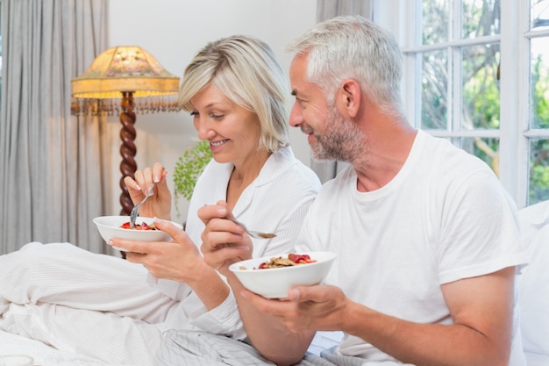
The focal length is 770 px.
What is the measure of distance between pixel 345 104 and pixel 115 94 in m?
2.87

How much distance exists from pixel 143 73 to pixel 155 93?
0.27m

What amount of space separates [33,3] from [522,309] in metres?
3.50

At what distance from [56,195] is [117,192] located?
1.26 ft

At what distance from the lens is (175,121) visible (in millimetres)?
4832

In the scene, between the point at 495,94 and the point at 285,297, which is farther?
the point at 495,94

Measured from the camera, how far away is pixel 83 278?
7.25ft

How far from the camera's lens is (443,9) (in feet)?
12.1

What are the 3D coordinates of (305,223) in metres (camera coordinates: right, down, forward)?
(0.08, 0.10, 1.88)

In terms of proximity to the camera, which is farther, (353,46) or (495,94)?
(495,94)

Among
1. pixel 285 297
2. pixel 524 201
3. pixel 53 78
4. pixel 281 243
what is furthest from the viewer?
pixel 53 78

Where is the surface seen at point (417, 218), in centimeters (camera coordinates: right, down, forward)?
(30, 7, 162)

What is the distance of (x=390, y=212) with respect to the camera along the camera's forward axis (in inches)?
65.5

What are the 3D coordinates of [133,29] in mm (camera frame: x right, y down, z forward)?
(-857, -935, 4676)

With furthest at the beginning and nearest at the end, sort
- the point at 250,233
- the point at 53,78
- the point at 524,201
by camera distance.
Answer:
the point at 53,78
the point at 524,201
the point at 250,233

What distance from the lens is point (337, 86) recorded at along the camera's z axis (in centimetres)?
169

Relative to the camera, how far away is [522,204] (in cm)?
316

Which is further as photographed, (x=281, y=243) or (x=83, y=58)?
(x=83, y=58)

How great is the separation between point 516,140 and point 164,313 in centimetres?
176

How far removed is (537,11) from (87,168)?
268 cm

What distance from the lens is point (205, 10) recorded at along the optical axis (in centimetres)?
484

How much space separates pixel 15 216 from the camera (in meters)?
4.54

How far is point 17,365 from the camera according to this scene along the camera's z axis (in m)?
1.13
